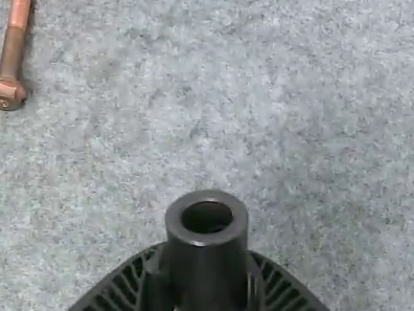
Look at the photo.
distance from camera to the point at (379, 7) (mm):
285
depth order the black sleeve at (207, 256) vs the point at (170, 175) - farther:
point at (170, 175)
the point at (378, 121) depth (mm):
255
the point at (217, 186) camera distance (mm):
240
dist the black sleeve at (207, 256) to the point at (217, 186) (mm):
131
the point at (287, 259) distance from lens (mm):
226
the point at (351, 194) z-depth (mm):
239
